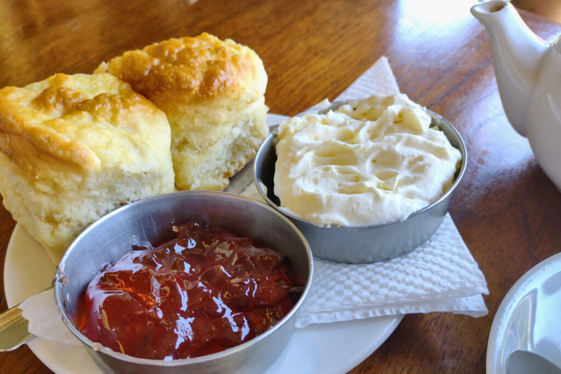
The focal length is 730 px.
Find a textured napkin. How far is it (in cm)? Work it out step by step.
Position in the image: (359, 282)
Edges: (29, 323), (467, 249)
Apparent size = sqrt((467 - 29)^2 + (323 - 249)^2) = 444 px
Real size: about 14.7 cm
Distance = focal length * real size / apparent size = 730 * 14.7 / 444 = 24.2 cm
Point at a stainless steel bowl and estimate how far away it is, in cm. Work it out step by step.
Position in the image: (156, 229)
Edges: (57, 272), (311, 270)
Apparent size = sqrt((311 - 57)^2 + (272 - 270)^2) = 254 px
Real size: about 8.6 cm
Distance = focal length * real size / apparent size = 730 * 8.6 / 254 = 24.7 cm
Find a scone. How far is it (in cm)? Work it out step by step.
Position in the image: (201, 102)
Edges: (162, 41), (243, 164)
Apparent size = sqrt((243 - 162)^2 + (164 - 41)^2) = 147 px
Real size: about 5.6 cm
Distance = focal length * real size / apparent size = 730 * 5.6 / 147 = 27.8 cm
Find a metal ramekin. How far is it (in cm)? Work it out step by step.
Position in the image: (363, 235)
Edges: (262, 196), (444, 216)
Apparent size = sqrt((444 - 262)^2 + (216 - 196)^2) = 183 px
Real size: about 6.3 cm
Distance = focal length * real size / apparent size = 730 * 6.3 / 183 = 25.1 cm
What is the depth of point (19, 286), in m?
0.254
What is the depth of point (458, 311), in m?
0.236
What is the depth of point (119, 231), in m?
0.253
